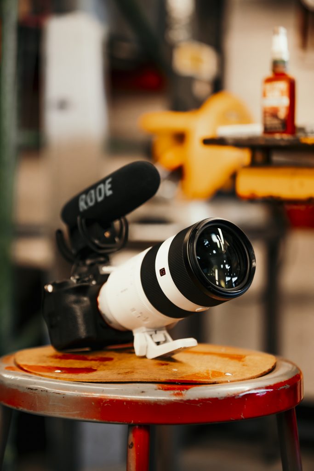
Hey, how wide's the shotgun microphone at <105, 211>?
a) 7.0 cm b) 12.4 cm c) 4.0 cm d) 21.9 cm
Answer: a
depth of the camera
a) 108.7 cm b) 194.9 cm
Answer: a
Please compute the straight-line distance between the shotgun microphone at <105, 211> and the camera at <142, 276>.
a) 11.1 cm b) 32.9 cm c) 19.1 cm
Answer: a
